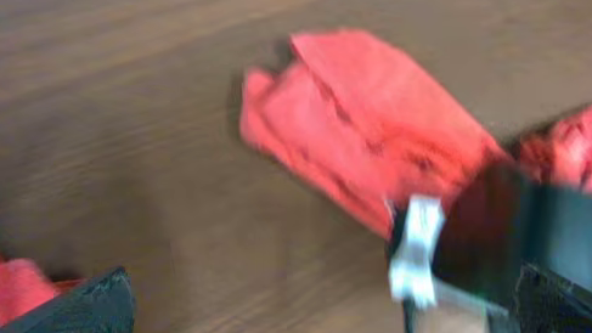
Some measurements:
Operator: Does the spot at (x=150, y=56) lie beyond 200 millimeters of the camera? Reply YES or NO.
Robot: YES.
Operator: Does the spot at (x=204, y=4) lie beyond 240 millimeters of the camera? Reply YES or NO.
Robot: YES.
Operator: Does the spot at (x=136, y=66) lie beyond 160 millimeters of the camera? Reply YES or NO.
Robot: YES.
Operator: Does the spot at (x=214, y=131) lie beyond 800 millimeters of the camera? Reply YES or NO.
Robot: NO.
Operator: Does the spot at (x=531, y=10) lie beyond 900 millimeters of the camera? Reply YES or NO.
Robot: NO.
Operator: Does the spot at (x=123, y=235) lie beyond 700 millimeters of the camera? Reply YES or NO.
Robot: NO.
